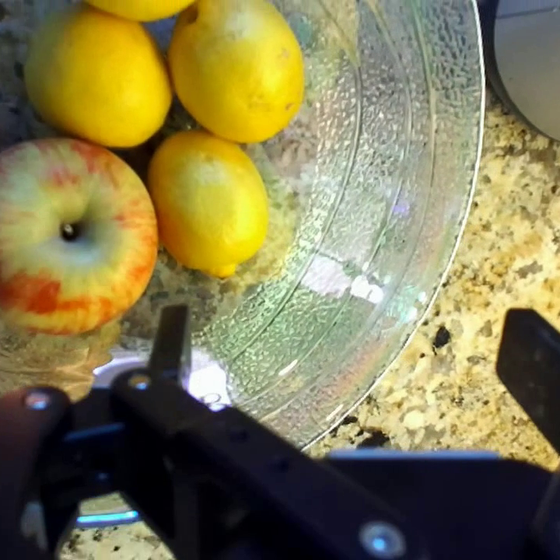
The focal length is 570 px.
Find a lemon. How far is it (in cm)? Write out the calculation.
Pixel: (208, 204)
Edge pixels: (195, 131), (226, 277)
Size in the image = √((226 − 195)² + (277 − 131)²) = 149 px
Real size ≈ 6.9 cm
Distance = focal length × real size / size in the image = 570 × 6.9 / 149 = 26.4 cm
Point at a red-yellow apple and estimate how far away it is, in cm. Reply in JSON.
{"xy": [58, 236], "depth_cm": 22.6}
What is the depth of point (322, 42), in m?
0.287
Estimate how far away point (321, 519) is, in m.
0.072
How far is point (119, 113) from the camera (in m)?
0.234
